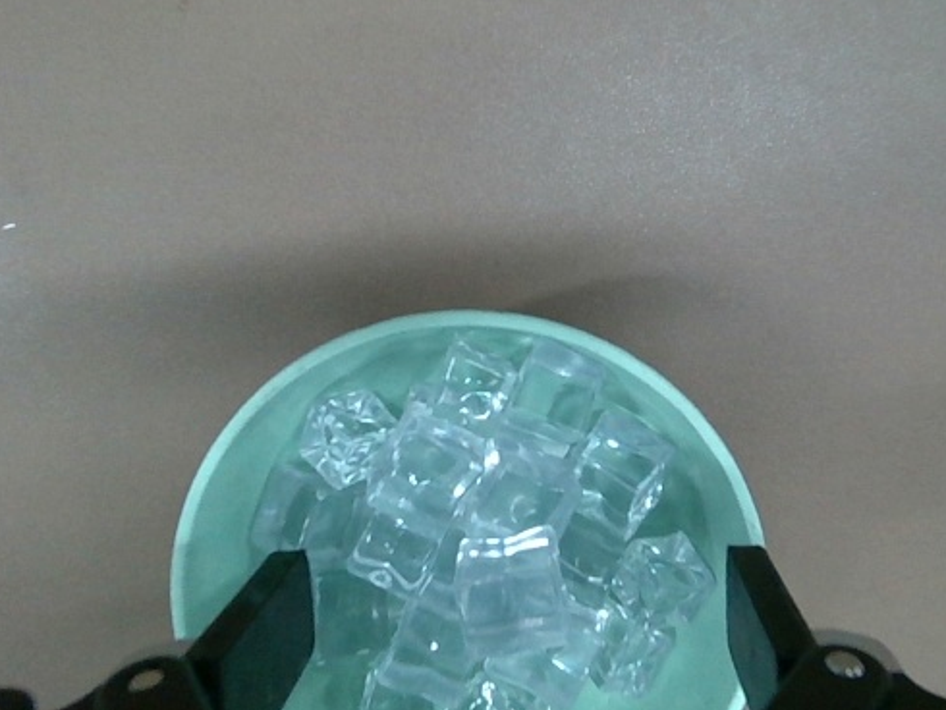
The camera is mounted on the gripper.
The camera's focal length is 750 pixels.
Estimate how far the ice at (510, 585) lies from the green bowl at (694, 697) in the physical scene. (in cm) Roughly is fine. 5 cm
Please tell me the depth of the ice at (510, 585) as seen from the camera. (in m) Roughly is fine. 0.19 m
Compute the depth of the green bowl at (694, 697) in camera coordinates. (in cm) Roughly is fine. 18 cm
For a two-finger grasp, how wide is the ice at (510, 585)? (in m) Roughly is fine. 0.03 m
